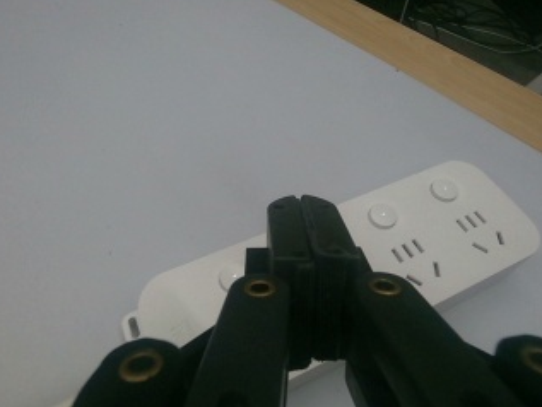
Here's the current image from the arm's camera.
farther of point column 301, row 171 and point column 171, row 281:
Point column 301, row 171
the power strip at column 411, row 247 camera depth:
186 millimetres
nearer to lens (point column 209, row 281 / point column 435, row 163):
Point column 209, row 281
